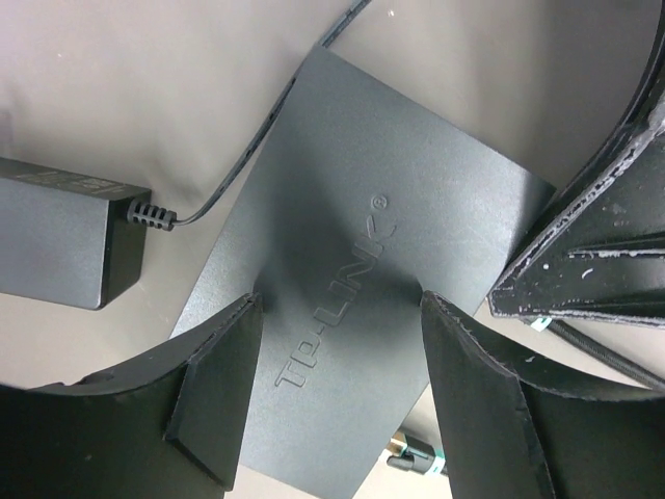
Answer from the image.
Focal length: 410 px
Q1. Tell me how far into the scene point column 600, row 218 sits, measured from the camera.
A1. 12.9 centimetres

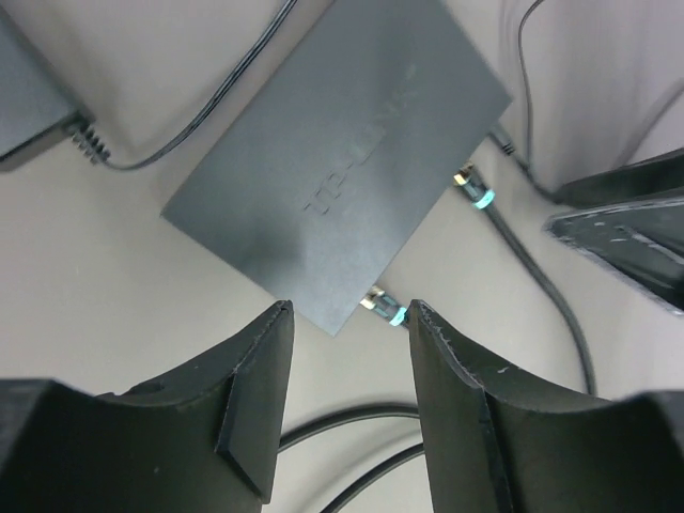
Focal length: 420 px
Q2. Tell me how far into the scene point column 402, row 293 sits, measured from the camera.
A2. 24.8 centimetres

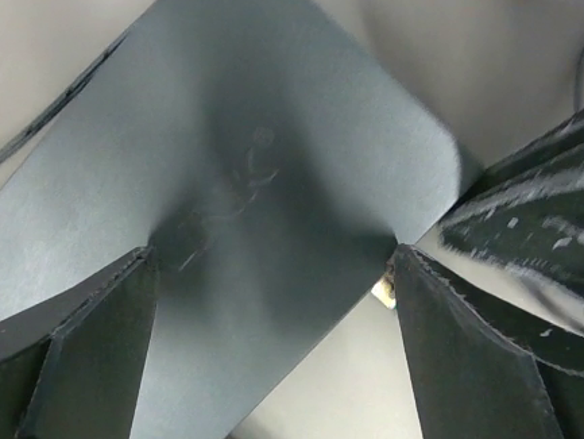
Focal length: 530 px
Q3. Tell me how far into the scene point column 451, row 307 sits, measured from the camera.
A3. 10.1 centimetres

